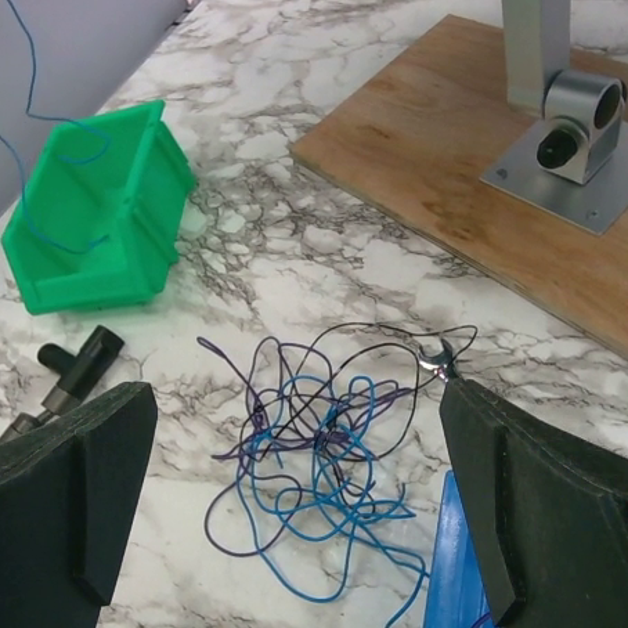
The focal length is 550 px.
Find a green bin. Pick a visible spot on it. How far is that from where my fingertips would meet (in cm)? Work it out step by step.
Where the fingertips would meet: pixel (296, 395), depth ≈ 14.9 cm
Green bin: pixel (74, 192), depth ≈ 51.7 cm
Ahead = object depth - fingertip depth = 51.7 - 14.9 = 36.8 cm
Right of the fingertips ≈ -22.8 cm
Down from the fingertips ≈ -14.5 cm
Total distance = sqrt(ahead^2 + right^2 + down^2) = sqrt(36.8^2 + (-22.8)^2 + (-14.5)^2) = 45.7 cm
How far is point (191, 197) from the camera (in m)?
0.523
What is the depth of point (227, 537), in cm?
33.9
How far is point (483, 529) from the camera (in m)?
0.119
